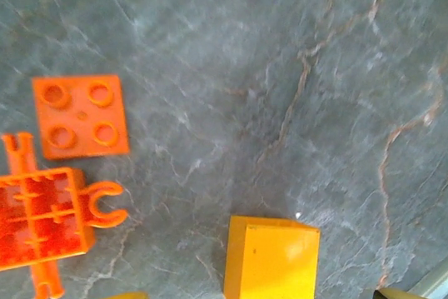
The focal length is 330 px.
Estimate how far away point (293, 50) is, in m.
0.164
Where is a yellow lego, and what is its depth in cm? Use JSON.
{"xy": [271, 253], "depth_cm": 12.9}
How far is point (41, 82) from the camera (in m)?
0.126
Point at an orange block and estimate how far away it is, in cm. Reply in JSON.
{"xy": [79, 109], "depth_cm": 12.9}
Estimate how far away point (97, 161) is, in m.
0.140
